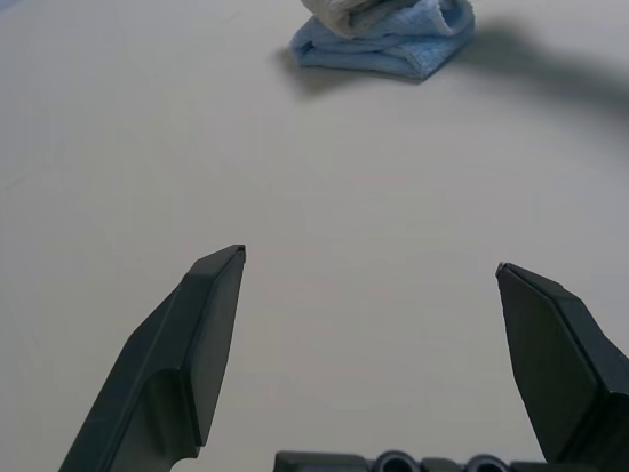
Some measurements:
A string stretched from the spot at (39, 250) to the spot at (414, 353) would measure 287 mm.
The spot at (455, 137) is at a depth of 332 mm.
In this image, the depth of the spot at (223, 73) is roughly 468 mm.
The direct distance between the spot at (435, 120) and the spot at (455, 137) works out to 28 mm.
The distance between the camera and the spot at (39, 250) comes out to 344 mm.
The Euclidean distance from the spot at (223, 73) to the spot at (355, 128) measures 180 mm.
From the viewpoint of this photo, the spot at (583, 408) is 79 mm away.
